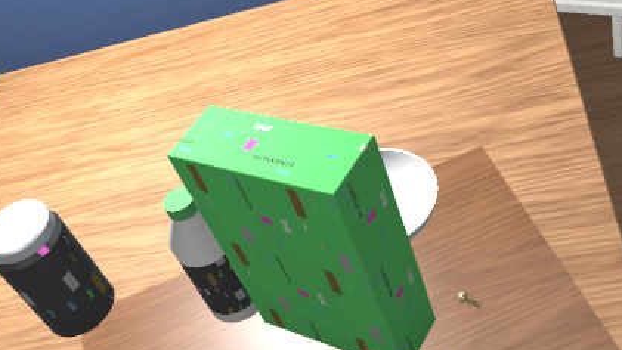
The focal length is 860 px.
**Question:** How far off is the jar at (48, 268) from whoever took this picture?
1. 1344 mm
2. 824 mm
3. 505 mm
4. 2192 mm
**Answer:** 2.

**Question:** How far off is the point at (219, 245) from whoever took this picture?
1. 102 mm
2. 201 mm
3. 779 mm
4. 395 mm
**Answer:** 3.

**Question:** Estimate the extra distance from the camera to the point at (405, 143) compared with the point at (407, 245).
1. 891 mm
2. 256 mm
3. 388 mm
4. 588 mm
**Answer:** 2.

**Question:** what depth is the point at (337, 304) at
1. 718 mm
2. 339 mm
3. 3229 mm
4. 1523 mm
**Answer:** 1.

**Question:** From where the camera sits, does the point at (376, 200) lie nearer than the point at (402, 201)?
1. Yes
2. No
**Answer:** 1.

